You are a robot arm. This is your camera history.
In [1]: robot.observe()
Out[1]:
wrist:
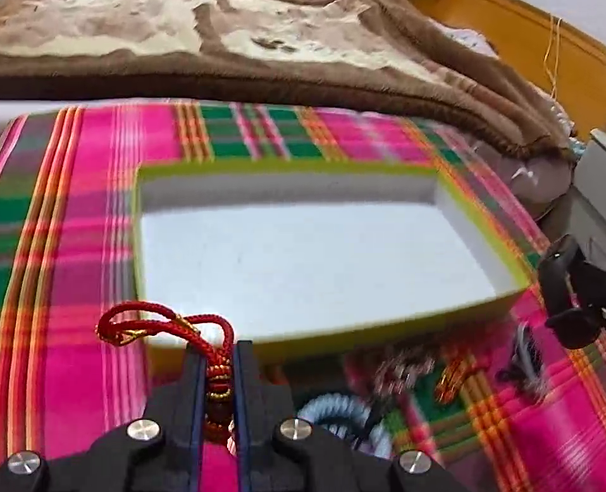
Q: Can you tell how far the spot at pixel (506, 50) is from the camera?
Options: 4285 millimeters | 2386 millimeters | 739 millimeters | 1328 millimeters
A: 1328 millimeters
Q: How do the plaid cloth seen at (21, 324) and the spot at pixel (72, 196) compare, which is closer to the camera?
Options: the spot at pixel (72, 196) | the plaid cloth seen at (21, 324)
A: the plaid cloth seen at (21, 324)
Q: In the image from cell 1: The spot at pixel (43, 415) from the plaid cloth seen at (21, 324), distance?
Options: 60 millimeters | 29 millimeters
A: 60 millimeters
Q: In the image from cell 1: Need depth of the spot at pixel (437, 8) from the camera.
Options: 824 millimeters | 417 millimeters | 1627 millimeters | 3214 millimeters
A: 1627 millimeters
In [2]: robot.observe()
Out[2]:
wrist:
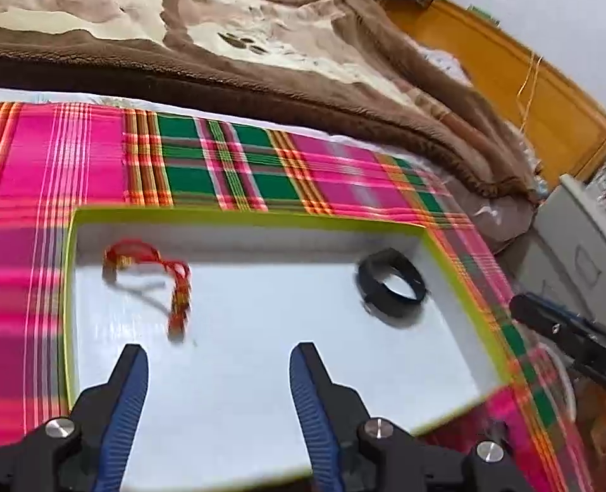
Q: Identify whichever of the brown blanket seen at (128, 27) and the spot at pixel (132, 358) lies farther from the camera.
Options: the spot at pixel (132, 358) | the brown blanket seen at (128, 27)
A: the brown blanket seen at (128, 27)
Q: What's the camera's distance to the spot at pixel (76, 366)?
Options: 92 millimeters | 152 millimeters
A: 152 millimeters
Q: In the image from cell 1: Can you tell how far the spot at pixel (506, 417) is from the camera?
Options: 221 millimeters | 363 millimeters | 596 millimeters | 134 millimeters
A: 221 millimeters
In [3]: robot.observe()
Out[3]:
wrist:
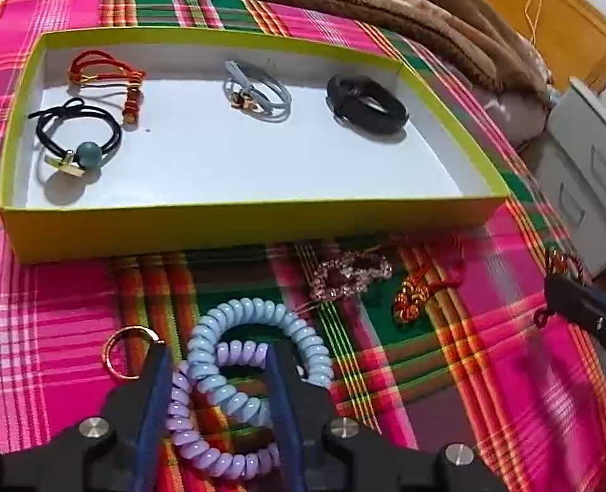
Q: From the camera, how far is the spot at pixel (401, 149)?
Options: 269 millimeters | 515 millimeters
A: 269 millimeters
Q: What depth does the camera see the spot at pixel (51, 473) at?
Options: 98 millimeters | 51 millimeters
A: 51 millimeters
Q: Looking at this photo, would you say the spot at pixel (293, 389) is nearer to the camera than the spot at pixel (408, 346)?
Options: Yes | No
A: Yes
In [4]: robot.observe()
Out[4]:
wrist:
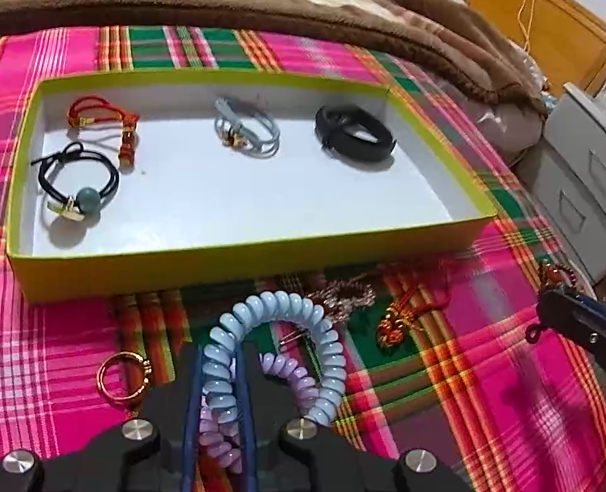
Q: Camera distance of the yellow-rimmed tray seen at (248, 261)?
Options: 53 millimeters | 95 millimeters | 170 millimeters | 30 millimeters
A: 170 millimeters
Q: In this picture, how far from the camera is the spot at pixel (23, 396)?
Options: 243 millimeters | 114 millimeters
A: 114 millimeters
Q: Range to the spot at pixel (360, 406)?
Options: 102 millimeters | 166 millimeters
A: 166 millimeters
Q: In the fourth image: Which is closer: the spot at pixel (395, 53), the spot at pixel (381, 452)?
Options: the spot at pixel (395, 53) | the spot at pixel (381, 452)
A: the spot at pixel (381, 452)
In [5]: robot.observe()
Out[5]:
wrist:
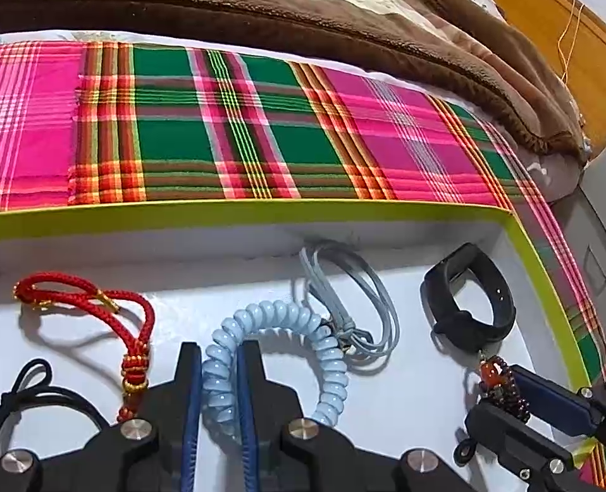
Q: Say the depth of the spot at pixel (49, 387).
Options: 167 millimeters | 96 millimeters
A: 96 millimeters
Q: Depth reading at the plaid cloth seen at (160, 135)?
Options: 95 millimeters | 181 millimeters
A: 181 millimeters
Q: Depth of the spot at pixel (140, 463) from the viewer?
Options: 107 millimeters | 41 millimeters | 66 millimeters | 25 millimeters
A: 66 millimeters
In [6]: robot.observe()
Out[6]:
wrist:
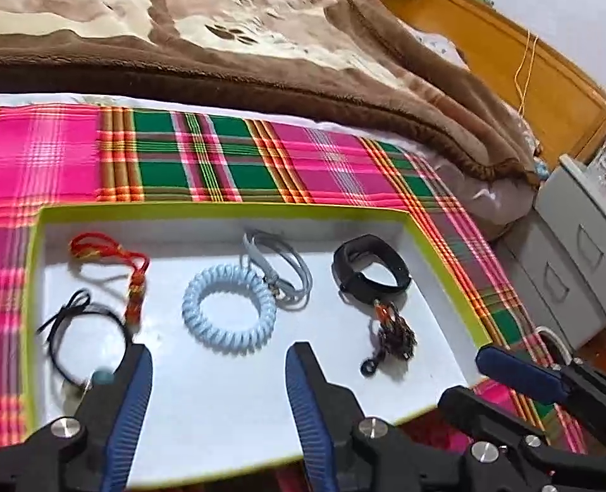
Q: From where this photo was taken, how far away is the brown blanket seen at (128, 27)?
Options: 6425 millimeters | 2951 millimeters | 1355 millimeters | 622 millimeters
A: 622 millimeters
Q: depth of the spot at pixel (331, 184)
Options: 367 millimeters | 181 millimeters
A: 367 millimeters
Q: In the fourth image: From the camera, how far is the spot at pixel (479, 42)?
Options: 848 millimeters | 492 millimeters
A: 848 millimeters
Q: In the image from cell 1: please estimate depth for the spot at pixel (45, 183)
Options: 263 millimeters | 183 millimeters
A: 263 millimeters
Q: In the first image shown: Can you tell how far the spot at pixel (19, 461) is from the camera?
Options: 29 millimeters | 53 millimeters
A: 53 millimeters
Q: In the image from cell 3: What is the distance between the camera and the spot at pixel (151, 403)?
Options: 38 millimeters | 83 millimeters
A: 83 millimeters
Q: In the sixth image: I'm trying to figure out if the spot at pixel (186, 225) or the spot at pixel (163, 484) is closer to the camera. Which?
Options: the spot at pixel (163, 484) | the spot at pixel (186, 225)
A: the spot at pixel (163, 484)
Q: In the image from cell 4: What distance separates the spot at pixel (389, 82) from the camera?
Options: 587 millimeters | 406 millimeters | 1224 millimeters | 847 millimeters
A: 406 millimeters
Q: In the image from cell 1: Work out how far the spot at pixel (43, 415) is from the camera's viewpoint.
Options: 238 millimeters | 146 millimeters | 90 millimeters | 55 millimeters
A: 146 millimeters
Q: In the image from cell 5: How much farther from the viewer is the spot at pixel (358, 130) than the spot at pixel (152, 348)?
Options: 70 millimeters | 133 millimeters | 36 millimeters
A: 133 millimeters
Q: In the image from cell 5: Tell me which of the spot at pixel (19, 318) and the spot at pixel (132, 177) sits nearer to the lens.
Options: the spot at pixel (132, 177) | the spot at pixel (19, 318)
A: the spot at pixel (19, 318)
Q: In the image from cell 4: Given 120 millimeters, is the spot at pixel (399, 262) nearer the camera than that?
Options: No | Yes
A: No
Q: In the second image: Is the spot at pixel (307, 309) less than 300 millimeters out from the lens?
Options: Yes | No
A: Yes
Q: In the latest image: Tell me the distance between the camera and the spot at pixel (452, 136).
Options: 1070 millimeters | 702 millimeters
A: 702 millimeters
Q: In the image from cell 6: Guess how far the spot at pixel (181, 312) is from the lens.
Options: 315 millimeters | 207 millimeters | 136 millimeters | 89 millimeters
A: 207 millimeters
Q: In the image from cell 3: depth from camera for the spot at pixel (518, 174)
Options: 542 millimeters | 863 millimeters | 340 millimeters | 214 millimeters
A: 340 millimeters
